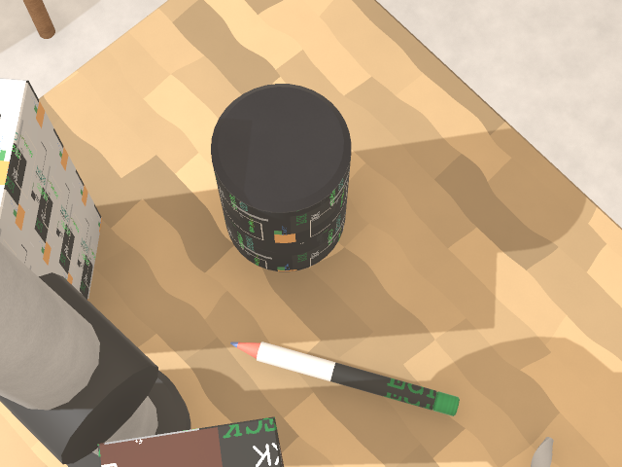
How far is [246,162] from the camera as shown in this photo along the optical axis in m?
0.55

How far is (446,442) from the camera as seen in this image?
606 mm

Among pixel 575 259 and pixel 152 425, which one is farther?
pixel 575 259

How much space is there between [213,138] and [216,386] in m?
0.15

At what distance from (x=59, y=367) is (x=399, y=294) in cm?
29.8

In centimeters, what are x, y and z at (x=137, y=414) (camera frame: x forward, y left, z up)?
(51.5, 8.5, -8.9)

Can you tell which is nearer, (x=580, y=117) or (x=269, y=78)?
(x=269, y=78)

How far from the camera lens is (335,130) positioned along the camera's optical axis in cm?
55.1

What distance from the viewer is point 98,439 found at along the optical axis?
446 millimetres

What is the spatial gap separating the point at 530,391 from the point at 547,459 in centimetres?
4.1

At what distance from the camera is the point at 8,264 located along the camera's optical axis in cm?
31.1

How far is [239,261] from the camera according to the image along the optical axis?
643mm

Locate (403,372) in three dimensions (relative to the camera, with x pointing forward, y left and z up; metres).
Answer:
(0.620, -0.055, -0.082)

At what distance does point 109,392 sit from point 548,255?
327mm

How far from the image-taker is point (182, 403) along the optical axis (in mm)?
582

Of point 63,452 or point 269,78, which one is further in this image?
point 269,78

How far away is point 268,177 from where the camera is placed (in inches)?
21.34
